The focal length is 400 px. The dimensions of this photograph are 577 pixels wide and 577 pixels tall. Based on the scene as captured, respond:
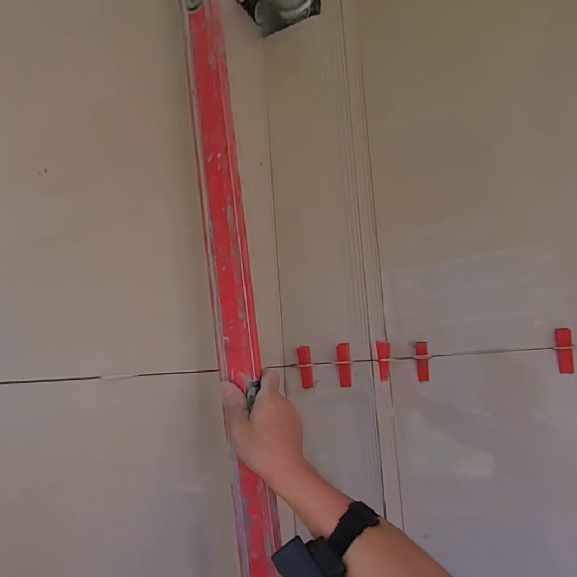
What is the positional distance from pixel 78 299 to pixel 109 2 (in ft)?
1.195

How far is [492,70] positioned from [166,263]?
847mm

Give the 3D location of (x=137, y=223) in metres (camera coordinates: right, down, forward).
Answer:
(-0.181, -0.074, 0.484)

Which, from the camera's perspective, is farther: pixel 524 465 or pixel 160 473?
pixel 524 465

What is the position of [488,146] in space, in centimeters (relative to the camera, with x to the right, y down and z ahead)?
(48.3, -33.5, 104.4)

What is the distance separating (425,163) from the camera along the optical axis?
1172 mm

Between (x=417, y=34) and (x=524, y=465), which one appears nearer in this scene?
(x=417, y=34)

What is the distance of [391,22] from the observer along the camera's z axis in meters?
0.977

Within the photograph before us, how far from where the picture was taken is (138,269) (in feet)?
1.583

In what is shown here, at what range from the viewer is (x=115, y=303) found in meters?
0.460

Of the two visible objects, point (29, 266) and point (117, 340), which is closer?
point (29, 266)

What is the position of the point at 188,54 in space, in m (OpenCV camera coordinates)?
(-0.125, -0.284, 0.532)

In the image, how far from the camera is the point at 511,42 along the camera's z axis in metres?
0.881

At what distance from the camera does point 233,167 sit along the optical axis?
0.495m

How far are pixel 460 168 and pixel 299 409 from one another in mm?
794

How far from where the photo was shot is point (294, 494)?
0.373 m

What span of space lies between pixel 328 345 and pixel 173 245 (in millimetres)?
334

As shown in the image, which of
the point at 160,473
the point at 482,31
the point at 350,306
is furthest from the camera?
the point at 482,31

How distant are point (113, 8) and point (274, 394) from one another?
49.9cm

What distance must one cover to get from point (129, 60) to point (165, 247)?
0.224m

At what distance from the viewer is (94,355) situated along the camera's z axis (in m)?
0.430

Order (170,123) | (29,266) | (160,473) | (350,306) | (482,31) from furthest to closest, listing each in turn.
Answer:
(482,31), (350,306), (170,123), (160,473), (29,266)

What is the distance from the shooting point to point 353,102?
747 millimetres
